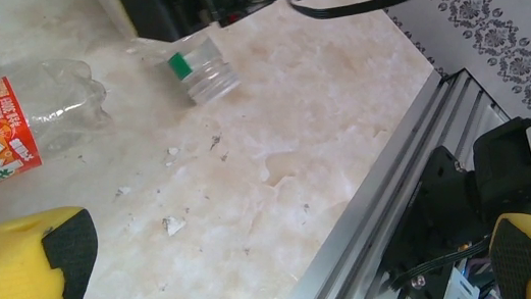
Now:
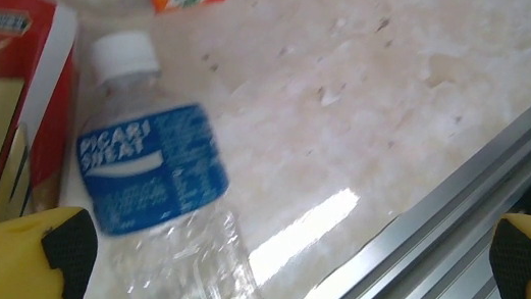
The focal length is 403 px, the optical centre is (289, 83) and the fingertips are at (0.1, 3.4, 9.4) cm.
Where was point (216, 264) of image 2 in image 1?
out of view
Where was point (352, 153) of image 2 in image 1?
[209, 273]
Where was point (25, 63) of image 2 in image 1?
out of view
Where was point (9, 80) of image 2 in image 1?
out of view
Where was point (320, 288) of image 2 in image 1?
out of view
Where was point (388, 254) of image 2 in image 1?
out of view
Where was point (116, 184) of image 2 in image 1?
out of view
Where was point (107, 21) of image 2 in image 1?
out of view
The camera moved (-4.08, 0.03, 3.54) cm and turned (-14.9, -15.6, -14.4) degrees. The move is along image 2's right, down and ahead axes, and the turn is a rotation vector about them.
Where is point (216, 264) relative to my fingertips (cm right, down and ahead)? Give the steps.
Match in image 1: out of view, so can't triangulate
Estimated depth: about 23.0 cm
Right of the camera = (x - centre x) * depth / focal length = (216 - 289) * 23.0 / 403 = -4.2 cm
Down from the camera = (y - centre y) * depth / focal length = (264 - 83) * 23.0 / 403 = 10.3 cm
From the fingertips = (right, down, depth) - fingertips = (-4.2, 10.3, 23.0) - (0.1, 3.4, 9.4) = (-4.3, 6.9, 13.6) cm
Would closing now pinch that exact spot? no
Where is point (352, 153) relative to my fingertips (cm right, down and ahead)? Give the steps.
Match in image 1: (209, 273)
Lens distortion: small
Without the rotation = (209, 273) rotated by (14.9, 15.6, 14.4) degrees = (293, 144)
Parallax in x = 293 - 352 = -59 px
Pixels from centre = 293 - 289 = 4 px
Depth = (focal length * move right - pixels from centre * move ahead) / parallax = (403 * (-4.08) - 4 * 3.54) / (-59) = (-1644.24 - 14.16) / (-59) = -1658.4 / (-59) = 28.1 cm
Right of the camera = (x - centre x) * depth / focal length = (352 - 289) * 28.1 / 403 = 4.4 cm
Down from the camera = (y - centre y) * depth / focal length = (153 - 83) * 28.1 / 403 = 4.9 cm
From the fingertips = (right, down, depth) - fingertips = (4.4, 4.9, 28.1) - (0.1, 3.4, 9.4) = (4.3, 1.5, 18.7) cm
Would closing now pinch that exact spot? no
